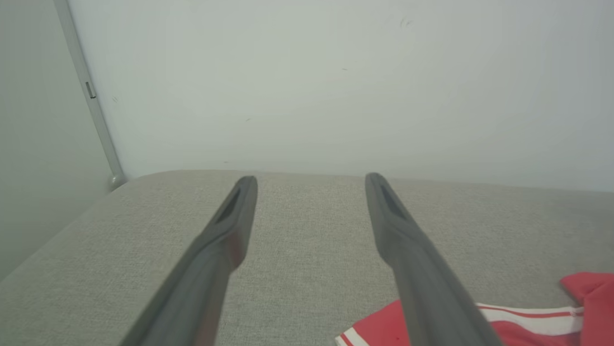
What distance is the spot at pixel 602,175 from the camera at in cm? Its depth is about 59.0 cm.
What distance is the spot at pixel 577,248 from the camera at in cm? Its depth is about 30.5 cm.
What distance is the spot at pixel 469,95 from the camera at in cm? Its depth is about 53.9 cm.
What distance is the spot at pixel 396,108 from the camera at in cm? Its depth is about 56.8 cm.
